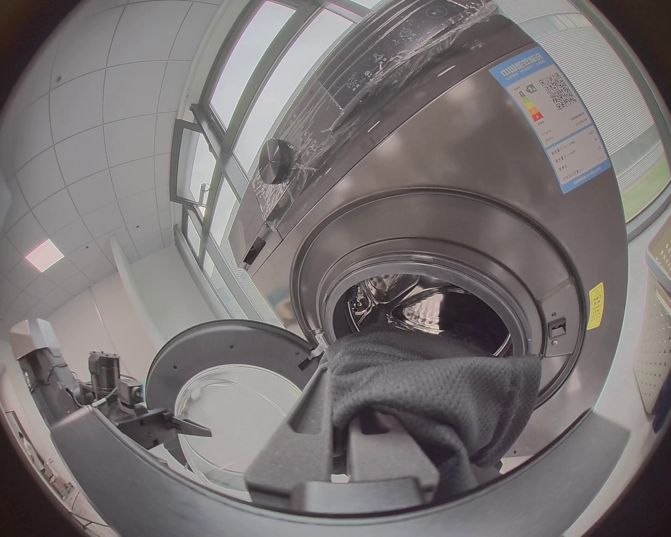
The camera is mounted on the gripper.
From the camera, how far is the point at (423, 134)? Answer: 4.6 inches.
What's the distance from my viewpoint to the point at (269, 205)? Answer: 9.6 inches.
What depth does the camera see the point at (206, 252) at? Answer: 108.4 inches.
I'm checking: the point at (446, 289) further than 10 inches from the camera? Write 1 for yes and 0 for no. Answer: 1
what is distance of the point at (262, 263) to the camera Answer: 13.5 inches.
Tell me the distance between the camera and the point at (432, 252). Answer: 6.6 inches.
